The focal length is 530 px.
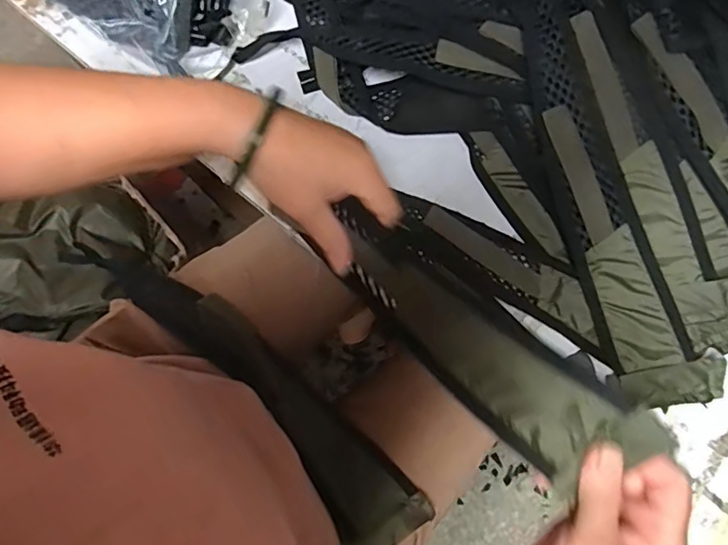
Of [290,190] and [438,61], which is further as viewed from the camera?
[438,61]

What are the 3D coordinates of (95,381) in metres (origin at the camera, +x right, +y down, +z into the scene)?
(-0.142, 0.058, 0.301)

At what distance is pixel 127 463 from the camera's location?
28.3cm

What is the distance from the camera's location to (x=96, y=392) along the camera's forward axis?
0.975ft

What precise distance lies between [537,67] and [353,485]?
41.0 cm

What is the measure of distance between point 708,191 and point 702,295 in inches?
3.51

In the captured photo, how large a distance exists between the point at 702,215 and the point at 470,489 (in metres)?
0.880

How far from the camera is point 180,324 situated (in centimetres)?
59.7

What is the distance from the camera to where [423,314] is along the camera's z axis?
0.352 m

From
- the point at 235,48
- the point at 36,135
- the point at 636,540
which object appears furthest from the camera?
the point at 235,48

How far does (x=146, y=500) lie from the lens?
0.909 ft

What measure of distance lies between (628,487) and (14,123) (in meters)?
0.404

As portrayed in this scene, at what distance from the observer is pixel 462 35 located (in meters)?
0.471

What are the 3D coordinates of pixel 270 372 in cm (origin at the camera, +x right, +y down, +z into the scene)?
(-8.9, 9.6, 53.3)

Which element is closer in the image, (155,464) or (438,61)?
(155,464)

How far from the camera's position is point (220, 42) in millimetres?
543

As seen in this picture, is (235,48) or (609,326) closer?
(609,326)

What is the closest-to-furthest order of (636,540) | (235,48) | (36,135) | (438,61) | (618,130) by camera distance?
(636,540)
(36,135)
(618,130)
(438,61)
(235,48)

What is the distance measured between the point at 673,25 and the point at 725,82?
68 mm

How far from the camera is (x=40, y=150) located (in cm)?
32.5

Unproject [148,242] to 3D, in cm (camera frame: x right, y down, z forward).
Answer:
(-43.7, -6.4, 113.5)

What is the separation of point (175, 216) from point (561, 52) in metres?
1.084

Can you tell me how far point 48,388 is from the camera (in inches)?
10.83
